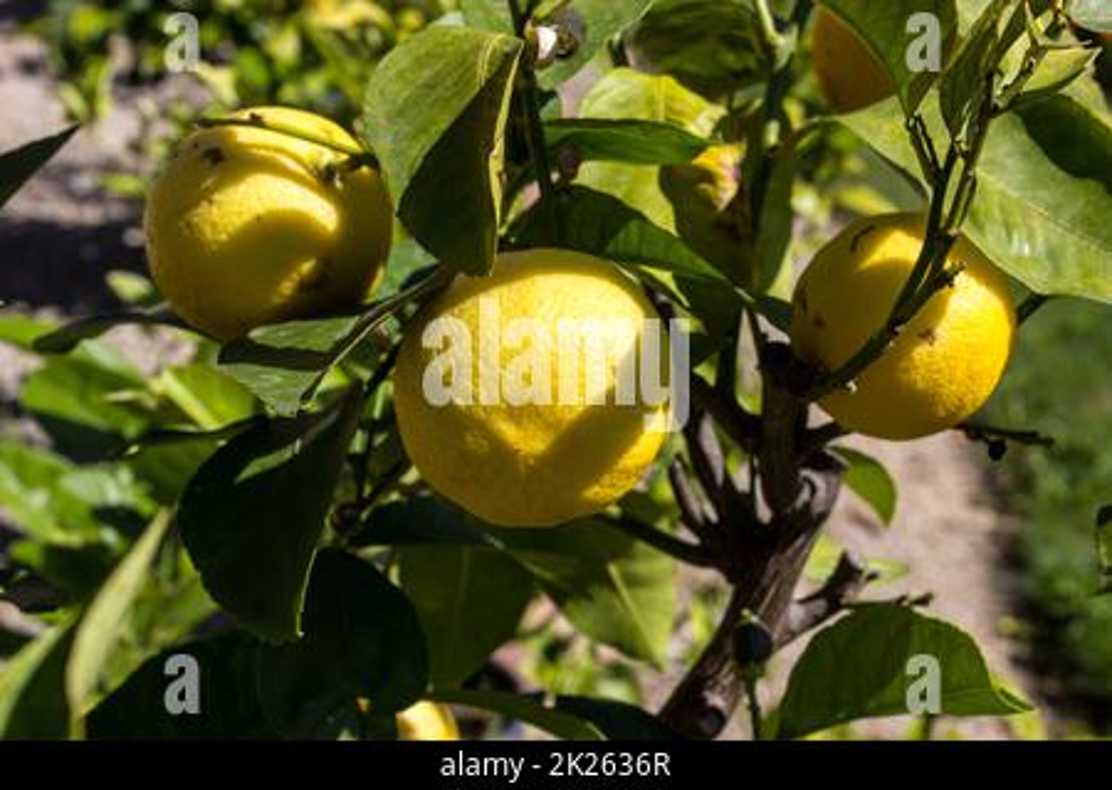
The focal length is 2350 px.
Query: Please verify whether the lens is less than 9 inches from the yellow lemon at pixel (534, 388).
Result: no
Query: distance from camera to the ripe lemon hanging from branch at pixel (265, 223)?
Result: 24.2 inches
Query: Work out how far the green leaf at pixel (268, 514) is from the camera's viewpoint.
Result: 24.2 inches
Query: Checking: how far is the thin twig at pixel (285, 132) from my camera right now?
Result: 24.7 inches
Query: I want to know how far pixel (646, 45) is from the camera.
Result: 28.4 inches
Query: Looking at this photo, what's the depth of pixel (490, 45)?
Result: 22.0 inches
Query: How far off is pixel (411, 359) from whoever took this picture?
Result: 23.0 inches
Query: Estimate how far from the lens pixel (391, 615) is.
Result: 26.4 inches
